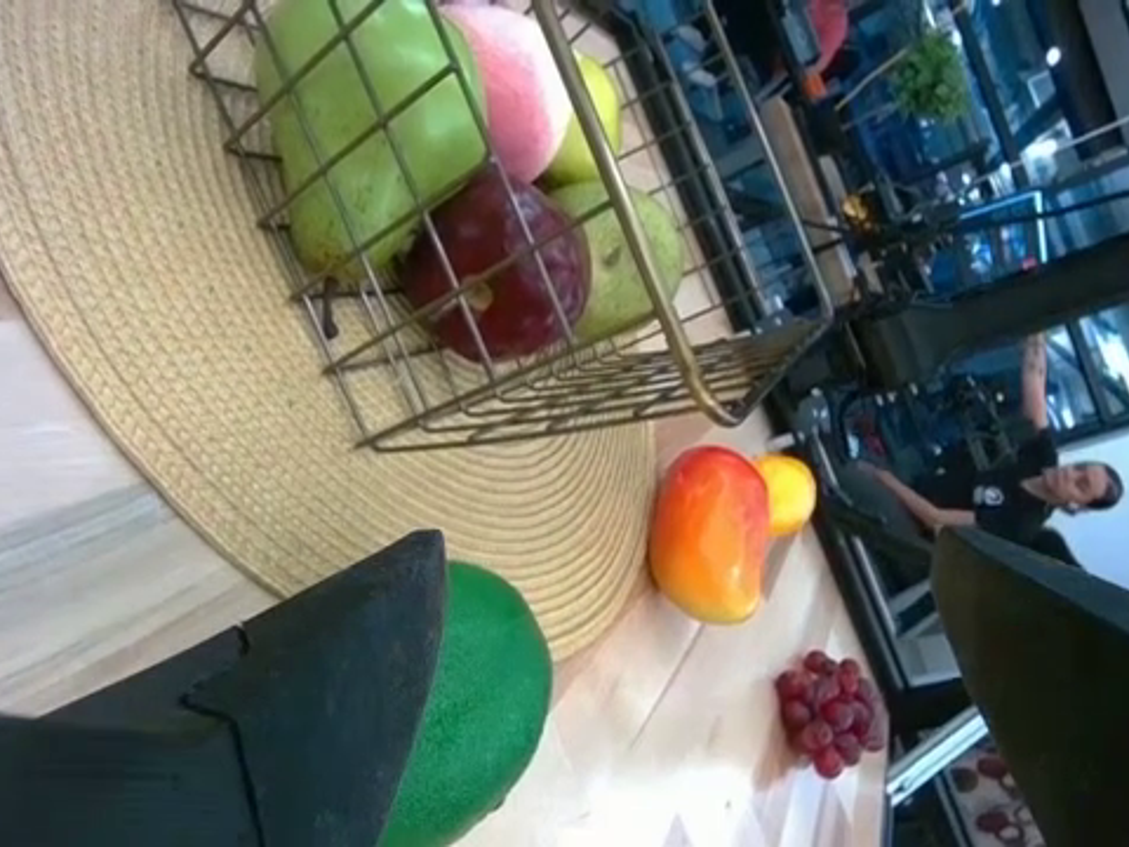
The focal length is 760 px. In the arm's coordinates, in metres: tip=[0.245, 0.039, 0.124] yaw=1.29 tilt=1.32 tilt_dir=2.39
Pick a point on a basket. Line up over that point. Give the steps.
Basket: at (408, 372)
Going straight down, the gripper lands at: (103, 726)
Error right in the picture ≈ 0.052 m
Error up in the picture ≈ 0.146 m
Picture right, in the arm's axes = (cos(yaw), sin(yaw)) = (cos(1.29), sin(1.29)) = (0.277, 0.961)
Picture up, in the arm's axes = (-sin(yaw), cos(yaw)) = (-0.961, 0.277)
Move = error right × picture right + error up × picture up = 0.052 × (0.277, 0.961) + 0.146 × (-0.961, 0.277) = (-0.126, 0.090) m
Target = tip + move = (0.245, 0.039) + (-0.126, 0.090) = (0.119, 0.129) m
Length of the move = √((-0.126)² + 0.090²) = 0.155 m
Already lined up (within 0.02 m)? 0.155 ≥ 0.02, so no
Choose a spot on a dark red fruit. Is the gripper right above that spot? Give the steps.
Dark red fruit: at (511, 304)
Going straight down, the gripper lands at: (103, 726)
Error right in the picture ≈ 0.051 m
Error up in the picture ≈ 0.156 m
Picture right, in the arm's axes = (cos(yaw), sin(yaw)) = (cos(1.29), sin(1.29)) = (0.277, 0.961)
Picture up, in the arm's axes = (-sin(yaw), cos(yaw)) = (-0.961, 0.277)
Move = error right × picture right + error up × picture up = 0.051 × (0.277, 0.961) + 0.156 × (-0.961, 0.277) = (-0.136, 0.092) m
Target = tip + move = (0.245, 0.039) + (-0.136, 0.092) = (0.109, 0.131) m
Length of the move = √((-0.136)² + 0.092²) = 0.164 m
Lined up (within 0.02 m)? 0.164 ≥ 0.02, so no
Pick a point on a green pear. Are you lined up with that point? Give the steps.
Green pear: at (356, 215)
Going straight down, the gripper lands at: (103, 726)
Error right in the picture ≈ -0.008 m, after correcting for the viewing angle (in raw pixels, the point is right of the landing spot)
Error up in the picture ≈ 0.150 m
Picture right, in the arm's axes = (cos(yaw), sin(yaw)) = (cos(1.29), sin(1.29)) = (0.277, 0.961)
Picture up, in the arm's axes = (-sin(yaw), cos(yaw)) = (-0.961, 0.277)
Move = error right × picture right + error up × picture up = -0.008 × (0.277, 0.961) + 0.150 × (-0.961, 0.277) = (-0.146, 0.034) m
Target = tip + move = (0.245, 0.039) + (-0.146, 0.034) = (0.099, 0.073) m
Length of the move = √((-0.146)² + 0.034²) = 0.150 m
Lined up (within 0.02 m)? 0.150 ≥ 0.02, so no
